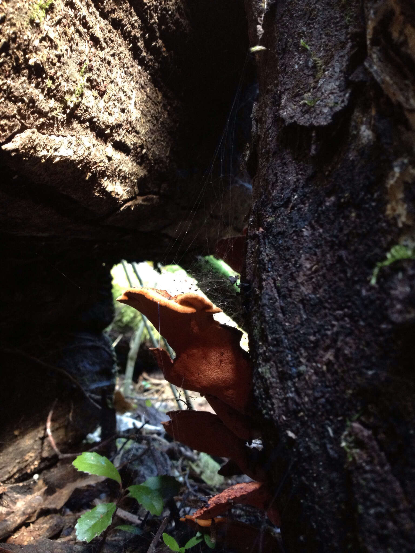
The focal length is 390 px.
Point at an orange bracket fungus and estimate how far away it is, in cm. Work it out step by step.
Location: (213, 381)
Opposite edges: (165, 291), (274, 523)
Apparent size = sqrt((274 - 165)**2 + (523 - 291)**2) = 256 px
Physical size ~ 12.7 cm
Distance = focal length * physical size / apparent size = 390 * 12.7 / 256 = 19.3 cm
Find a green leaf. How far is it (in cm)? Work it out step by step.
Location: (97, 465)
Opposite edges: (76, 457), (120, 476)
Apparent size = sqrt((120 - 76)**2 + (476 - 457)**2) = 48 px
Physical size ~ 3.2 cm
Distance = focal length * physical size / apparent size = 390 * 3.2 / 48 = 26.0 cm
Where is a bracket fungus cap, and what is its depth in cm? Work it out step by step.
Location: (197, 346)
Opposite edges: (143, 288), (250, 402)
Apparent size = sqrt((250 - 143)**2 + (402 - 288)**2) = 156 px
Physical size ~ 7.7 cm
Distance = focal length * physical size / apparent size = 390 * 7.7 / 156 = 19.2 cm
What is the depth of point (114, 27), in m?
0.210
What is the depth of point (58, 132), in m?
0.192
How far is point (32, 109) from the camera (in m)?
0.176
